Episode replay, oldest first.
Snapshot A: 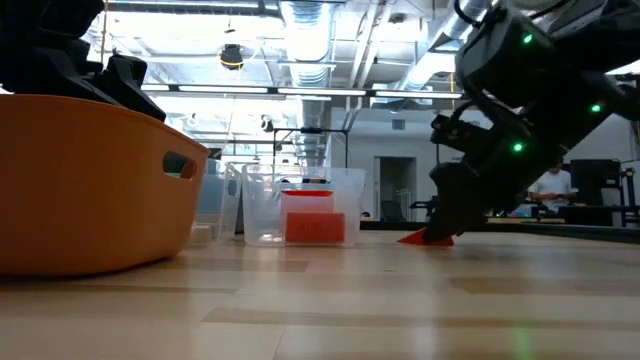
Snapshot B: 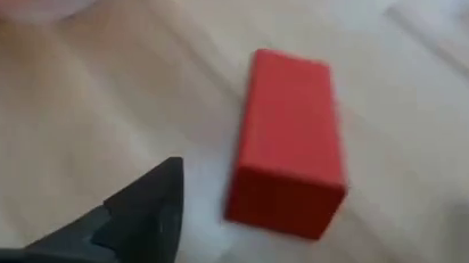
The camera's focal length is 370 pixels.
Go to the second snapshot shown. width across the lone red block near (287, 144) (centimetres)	3.0
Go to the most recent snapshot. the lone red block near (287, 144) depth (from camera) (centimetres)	10.5
